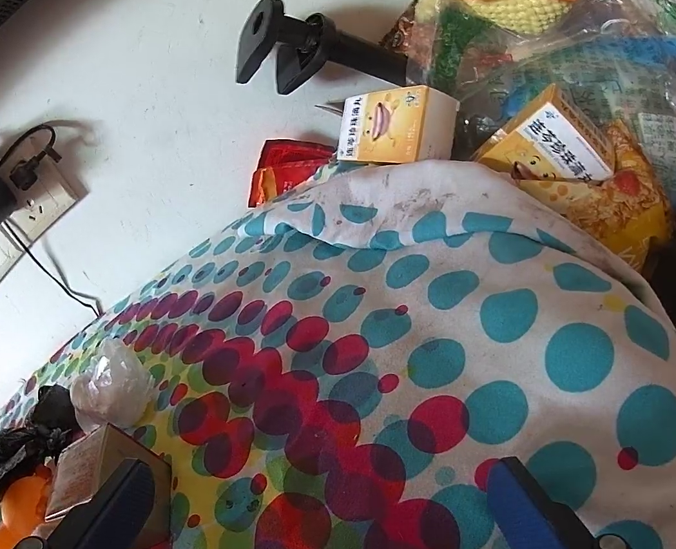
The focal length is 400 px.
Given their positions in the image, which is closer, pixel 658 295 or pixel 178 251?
pixel 658 295

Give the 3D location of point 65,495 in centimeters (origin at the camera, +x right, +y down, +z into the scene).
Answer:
(-11.8, 8.9, 12.1)

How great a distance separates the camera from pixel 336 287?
0.724ft

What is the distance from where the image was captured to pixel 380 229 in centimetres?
22.9

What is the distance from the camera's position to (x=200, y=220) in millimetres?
375

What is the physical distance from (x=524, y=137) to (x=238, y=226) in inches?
10.24

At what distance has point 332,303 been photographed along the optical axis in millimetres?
210

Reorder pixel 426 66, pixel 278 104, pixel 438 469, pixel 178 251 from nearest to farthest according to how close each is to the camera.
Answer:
pixel 438 469
pixel 426 66
pixel 278 104
pixel 178 251

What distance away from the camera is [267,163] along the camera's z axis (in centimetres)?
35.5

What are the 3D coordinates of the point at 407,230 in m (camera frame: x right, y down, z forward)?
(0.037, -0.024, 0.211)

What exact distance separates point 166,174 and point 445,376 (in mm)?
315

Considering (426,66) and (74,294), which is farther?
(74,294)

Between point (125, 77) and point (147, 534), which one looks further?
point (125, 77)

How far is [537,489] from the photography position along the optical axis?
7.9 centimetres

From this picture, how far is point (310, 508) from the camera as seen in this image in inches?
4.86

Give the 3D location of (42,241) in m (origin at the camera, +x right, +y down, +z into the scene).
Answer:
(-0.298, -0.048, 0.325)

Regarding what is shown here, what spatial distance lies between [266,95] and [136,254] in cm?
20.2

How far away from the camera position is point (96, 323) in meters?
0.369

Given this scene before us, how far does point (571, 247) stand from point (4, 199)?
1.387 feet

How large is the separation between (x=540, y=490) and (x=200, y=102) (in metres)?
0.367

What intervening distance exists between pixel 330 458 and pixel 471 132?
0.218 meters

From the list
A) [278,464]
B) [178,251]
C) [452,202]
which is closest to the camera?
[278,464]

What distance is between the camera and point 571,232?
0.494 ft
